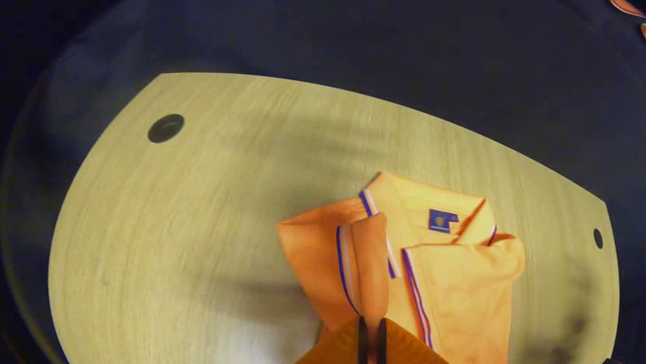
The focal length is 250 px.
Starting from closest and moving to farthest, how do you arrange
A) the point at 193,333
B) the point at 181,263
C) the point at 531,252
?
the point at 193,333
the point at 181,263
the point at 531,252

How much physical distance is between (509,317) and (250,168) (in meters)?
0.36

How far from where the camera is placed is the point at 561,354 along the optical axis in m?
0.15

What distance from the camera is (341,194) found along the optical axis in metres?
0.27

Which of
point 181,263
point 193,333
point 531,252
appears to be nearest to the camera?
point 193,333

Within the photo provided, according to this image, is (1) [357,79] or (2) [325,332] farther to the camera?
(1) [357,79]

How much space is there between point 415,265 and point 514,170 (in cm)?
28.3

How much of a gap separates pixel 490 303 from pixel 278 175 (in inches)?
11.34

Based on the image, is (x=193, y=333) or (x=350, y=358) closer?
(x=350, y=358)

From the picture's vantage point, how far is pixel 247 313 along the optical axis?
0.637 ft

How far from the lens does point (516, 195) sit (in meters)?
0.30

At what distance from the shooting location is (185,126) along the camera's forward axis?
0.31m

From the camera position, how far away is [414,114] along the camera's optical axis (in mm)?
368

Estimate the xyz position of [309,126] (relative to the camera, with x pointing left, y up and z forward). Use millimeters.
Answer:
(20, 83, 325)

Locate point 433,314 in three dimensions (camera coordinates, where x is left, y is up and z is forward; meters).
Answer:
(-0.107, -0.151, 0.198)

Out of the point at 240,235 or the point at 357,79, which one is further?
the point at 357,79

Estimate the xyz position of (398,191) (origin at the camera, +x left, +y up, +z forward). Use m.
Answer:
(-0.086, -0.011, 0.276)

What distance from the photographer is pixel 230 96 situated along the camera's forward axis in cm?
34.6

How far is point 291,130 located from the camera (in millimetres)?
319

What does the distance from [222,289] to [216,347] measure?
6.7cm

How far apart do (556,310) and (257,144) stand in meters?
0.51

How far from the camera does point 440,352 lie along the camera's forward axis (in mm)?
171

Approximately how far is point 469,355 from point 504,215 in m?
0.22
